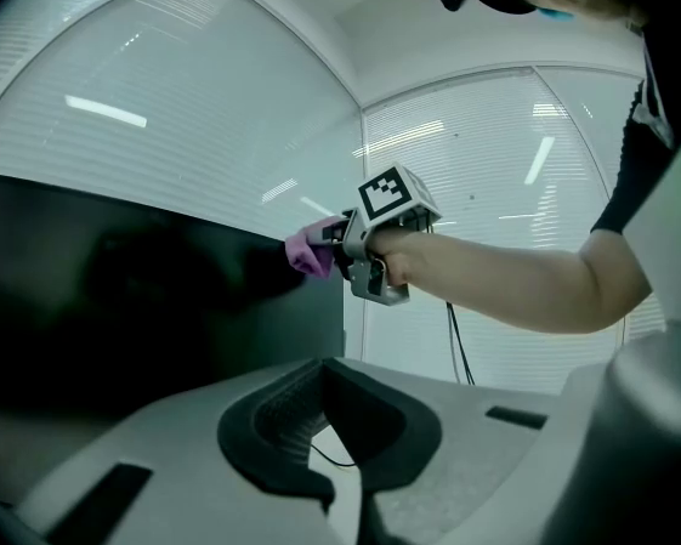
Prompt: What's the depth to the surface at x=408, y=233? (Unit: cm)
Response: 21.3

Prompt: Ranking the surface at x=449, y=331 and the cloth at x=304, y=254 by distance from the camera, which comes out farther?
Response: surface at x=449, y=331

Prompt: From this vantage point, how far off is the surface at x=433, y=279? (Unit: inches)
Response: 7.6

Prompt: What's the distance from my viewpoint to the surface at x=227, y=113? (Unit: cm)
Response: 31.8

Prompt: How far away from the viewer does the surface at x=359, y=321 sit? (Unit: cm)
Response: 84.3

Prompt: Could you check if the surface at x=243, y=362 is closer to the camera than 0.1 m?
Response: No.

